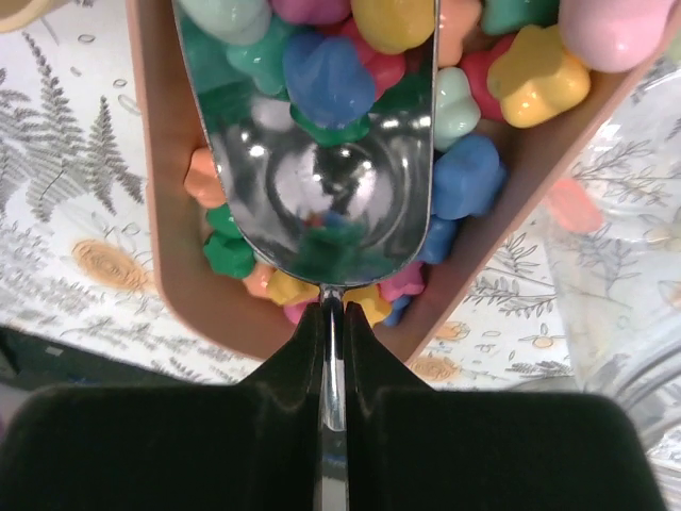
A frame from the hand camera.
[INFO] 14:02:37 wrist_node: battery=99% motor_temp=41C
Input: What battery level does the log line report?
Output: The log line reports a battery level of 99%.
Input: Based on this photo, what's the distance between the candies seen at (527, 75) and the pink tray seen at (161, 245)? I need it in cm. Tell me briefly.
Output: approx 11.6 cm
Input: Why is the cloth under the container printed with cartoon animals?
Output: It's printed with plants, not animals.
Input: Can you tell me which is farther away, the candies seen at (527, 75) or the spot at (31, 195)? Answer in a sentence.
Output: The spot at (31, 195) is farther.
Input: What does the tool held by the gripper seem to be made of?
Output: It seems to be made of shiny metal.
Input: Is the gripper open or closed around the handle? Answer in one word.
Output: Closed
